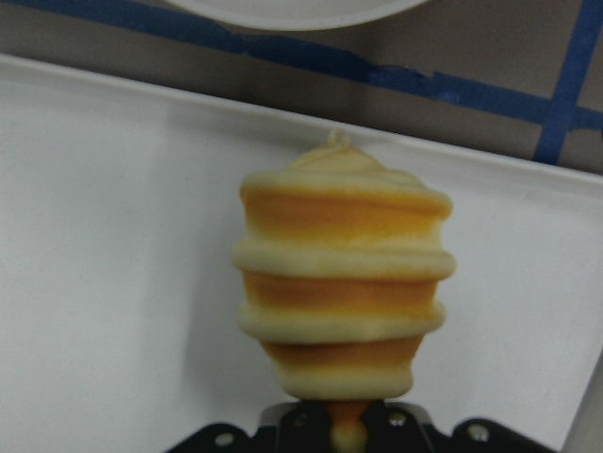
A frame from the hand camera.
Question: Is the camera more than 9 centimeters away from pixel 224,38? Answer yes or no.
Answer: Yes.

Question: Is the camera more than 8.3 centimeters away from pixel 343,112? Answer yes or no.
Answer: Yes.

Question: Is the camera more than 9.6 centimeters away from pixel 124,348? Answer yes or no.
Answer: Yes.

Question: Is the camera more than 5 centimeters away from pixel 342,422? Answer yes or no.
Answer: Yes.

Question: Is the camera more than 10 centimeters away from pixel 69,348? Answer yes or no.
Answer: Yes.

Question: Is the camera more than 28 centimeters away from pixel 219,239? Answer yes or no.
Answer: No.

